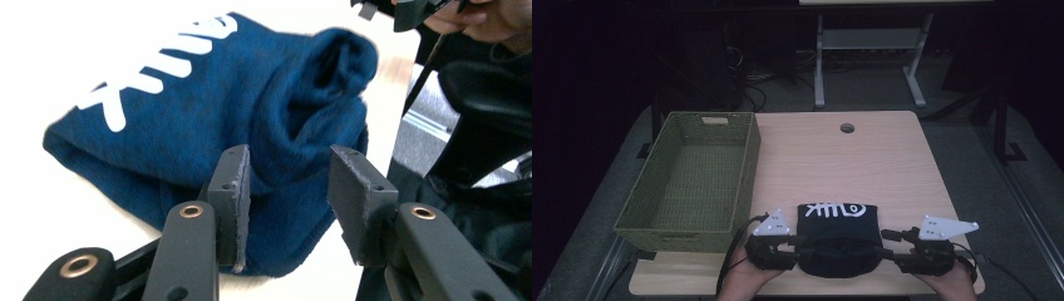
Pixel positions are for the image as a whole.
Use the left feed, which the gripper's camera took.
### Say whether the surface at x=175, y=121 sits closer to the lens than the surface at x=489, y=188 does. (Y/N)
Y

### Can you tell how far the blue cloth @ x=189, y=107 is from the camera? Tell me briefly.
15.8 cm or so.

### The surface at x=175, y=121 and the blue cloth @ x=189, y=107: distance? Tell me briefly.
1.1 cm

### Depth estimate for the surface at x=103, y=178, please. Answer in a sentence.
It's about 17.5 cm away.

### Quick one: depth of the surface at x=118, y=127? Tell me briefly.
About 15.4 cm from the camera.

